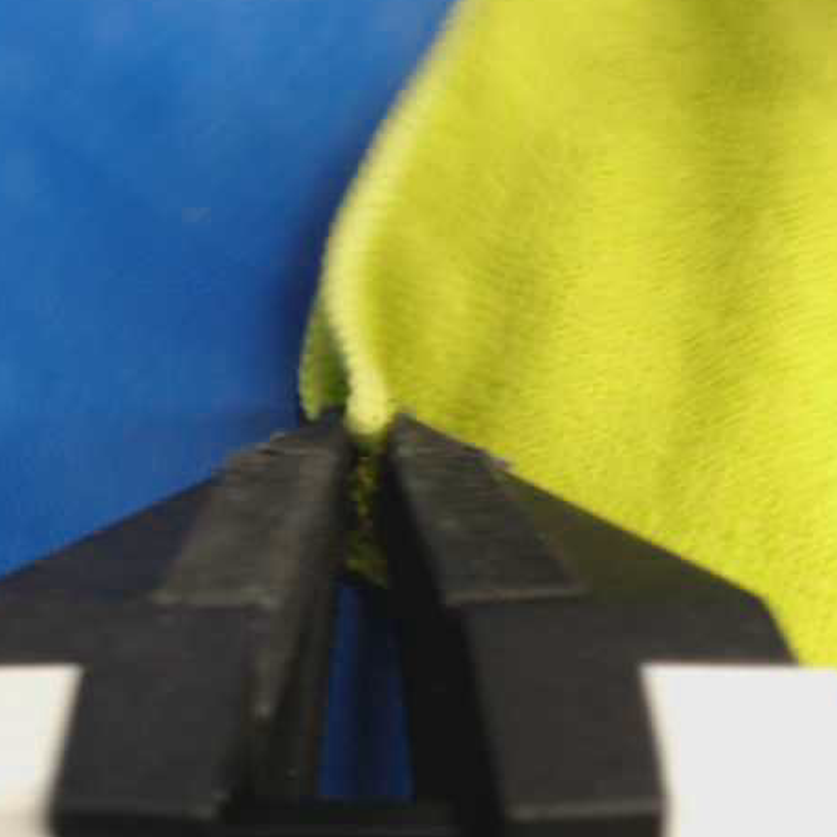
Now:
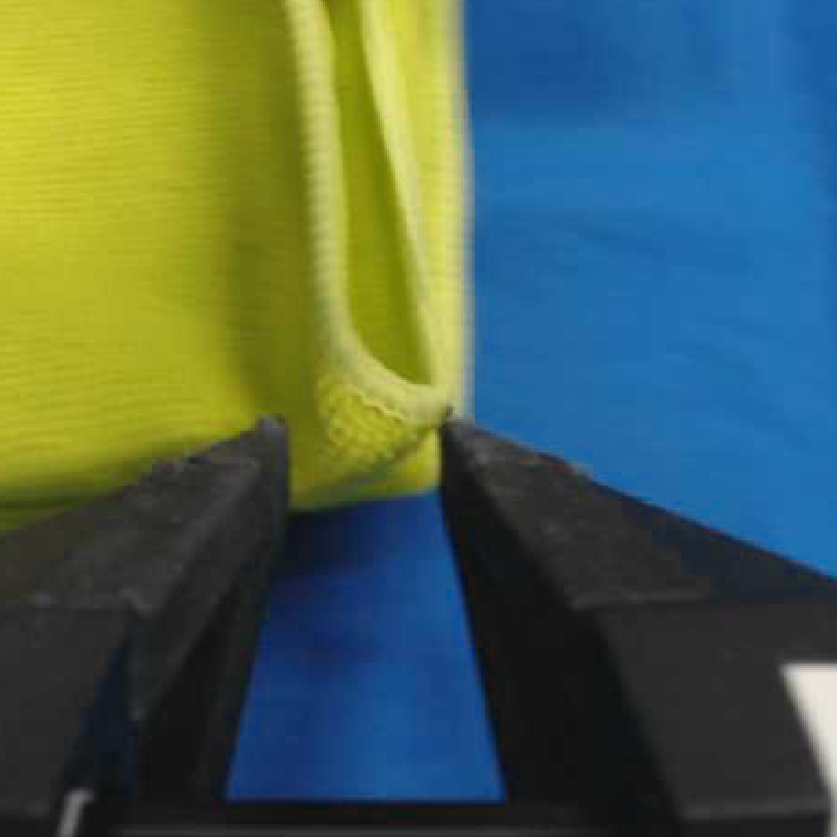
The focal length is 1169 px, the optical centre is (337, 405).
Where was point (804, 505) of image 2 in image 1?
out of view
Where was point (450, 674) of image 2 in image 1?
out of view
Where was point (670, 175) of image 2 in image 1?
out of view
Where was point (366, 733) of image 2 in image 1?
out of view
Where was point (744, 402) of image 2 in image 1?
out of view
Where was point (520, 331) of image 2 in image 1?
out of view
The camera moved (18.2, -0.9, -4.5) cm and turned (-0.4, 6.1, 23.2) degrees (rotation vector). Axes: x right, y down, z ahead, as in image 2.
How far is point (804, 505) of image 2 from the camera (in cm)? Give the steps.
In image 1: out of view, so can't triangulate
Estimated depth ≈ 18.6 cm
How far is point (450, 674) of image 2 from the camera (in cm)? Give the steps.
In image 1: out of view, so can't triangulate
Estimated depth ≈ 18.1 cm
